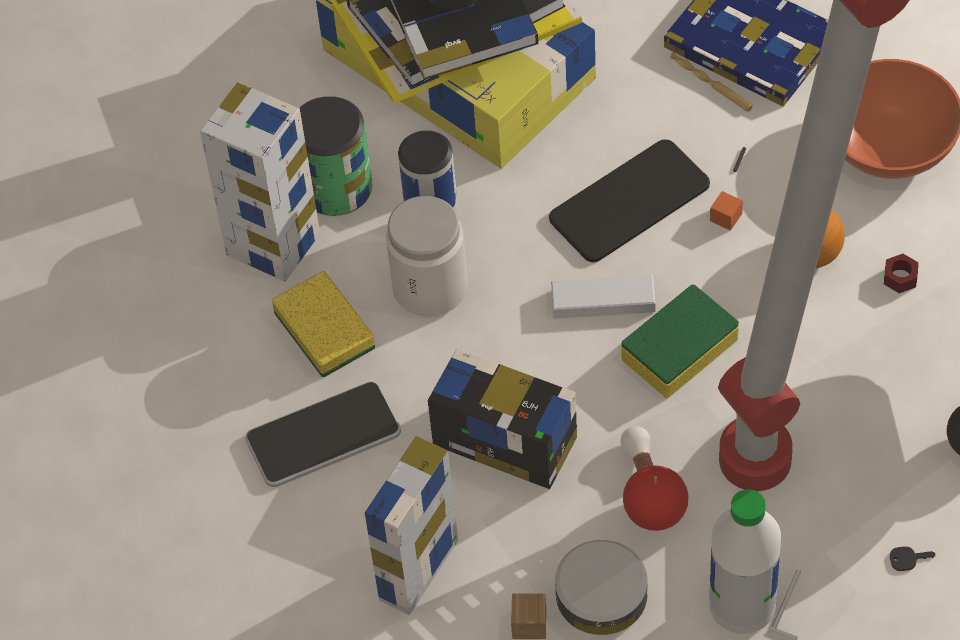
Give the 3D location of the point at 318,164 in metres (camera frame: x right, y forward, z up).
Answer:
(-0.160, 2.865, 0.154)

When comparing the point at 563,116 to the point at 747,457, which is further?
the point at 563,116

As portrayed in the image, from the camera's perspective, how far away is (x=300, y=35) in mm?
3074

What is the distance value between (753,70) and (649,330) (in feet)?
1.134

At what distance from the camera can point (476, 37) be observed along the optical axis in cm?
289.7

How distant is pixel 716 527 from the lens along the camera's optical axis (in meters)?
2.565

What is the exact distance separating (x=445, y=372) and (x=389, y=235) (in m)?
0.154

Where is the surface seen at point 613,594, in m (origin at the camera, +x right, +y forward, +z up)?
(0.122, 2.647, -0.251)

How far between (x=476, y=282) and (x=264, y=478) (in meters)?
0.302

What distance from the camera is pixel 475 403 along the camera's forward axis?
2.711 meters

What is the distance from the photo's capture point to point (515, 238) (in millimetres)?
2915

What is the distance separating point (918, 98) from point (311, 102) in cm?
62.1

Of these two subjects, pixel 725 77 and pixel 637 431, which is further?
pixel 725 77

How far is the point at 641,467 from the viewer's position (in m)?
2.738

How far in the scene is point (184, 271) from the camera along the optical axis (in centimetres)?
291.2

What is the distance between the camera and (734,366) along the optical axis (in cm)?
264.9
